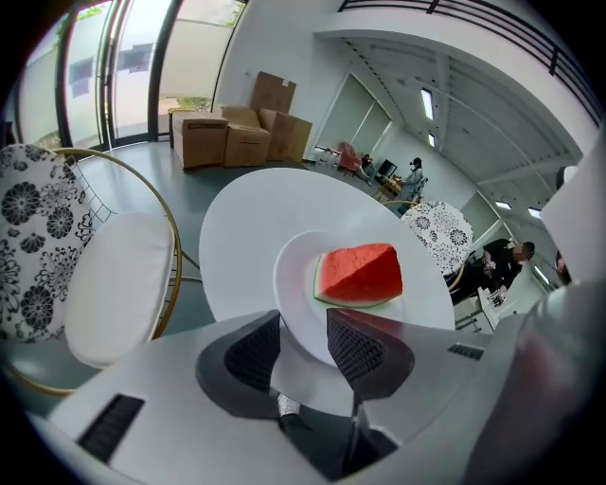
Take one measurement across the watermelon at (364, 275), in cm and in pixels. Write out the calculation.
Actual size ≈ 8.9 cm
Endpoints: (315, 275), (401, 275)
Apparent size = 401 − 315 = 86 px
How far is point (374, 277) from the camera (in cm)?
12.7
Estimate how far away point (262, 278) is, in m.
0.128
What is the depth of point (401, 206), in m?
3.633
